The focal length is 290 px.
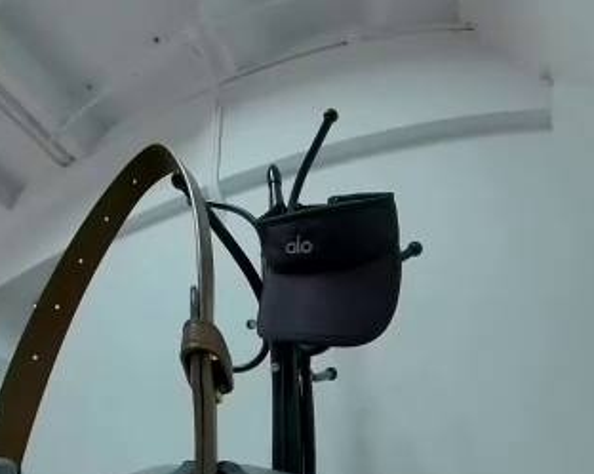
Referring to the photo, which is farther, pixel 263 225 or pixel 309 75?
pixel 309 75

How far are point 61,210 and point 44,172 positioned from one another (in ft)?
4.397

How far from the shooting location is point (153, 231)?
3.676 feet

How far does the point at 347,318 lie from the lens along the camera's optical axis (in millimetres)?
248

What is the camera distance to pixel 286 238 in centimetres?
28.1

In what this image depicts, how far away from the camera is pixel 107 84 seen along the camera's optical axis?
1900mm

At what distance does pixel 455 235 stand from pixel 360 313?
632 millimetres

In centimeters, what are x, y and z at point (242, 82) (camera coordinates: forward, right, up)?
(177.9, -28.9, 97.3)

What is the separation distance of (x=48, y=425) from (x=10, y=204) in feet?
10.250

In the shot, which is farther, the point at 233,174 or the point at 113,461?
the point at 233,174

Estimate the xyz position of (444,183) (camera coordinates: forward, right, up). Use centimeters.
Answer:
(89.8, 44.3, 17.0)

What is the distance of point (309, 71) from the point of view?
5.222 feet

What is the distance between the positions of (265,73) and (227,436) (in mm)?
1923

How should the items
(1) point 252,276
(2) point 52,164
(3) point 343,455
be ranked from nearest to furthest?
1. (1) point 252,276
2. (3) point 343,455
3. (2) point 52,164

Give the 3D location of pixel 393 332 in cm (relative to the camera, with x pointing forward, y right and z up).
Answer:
(62.6, 21.9, -19.8)

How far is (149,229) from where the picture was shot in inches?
44.98

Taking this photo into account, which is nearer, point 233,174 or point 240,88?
point 233,174

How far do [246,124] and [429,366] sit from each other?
1.220 metres

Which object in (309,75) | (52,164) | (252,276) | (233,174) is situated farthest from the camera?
(52,164)

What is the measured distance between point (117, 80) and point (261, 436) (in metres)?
2.461

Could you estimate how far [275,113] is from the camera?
1.355 meters

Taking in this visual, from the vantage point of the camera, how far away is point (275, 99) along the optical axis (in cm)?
145.2

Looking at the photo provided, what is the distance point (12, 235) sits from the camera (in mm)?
1748
